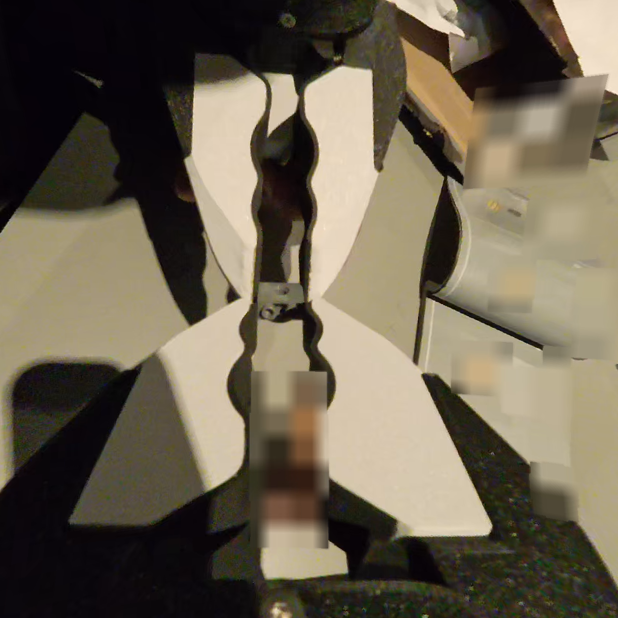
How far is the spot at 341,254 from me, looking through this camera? Roughly 15.0 cm.
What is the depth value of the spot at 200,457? Roughly 7.1 cm.
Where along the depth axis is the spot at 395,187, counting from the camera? Roughly 32.8 cm from the viewpoint.
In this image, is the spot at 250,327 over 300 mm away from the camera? no
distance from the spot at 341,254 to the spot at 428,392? Roughly 7.2 cm.
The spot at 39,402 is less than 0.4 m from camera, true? yes
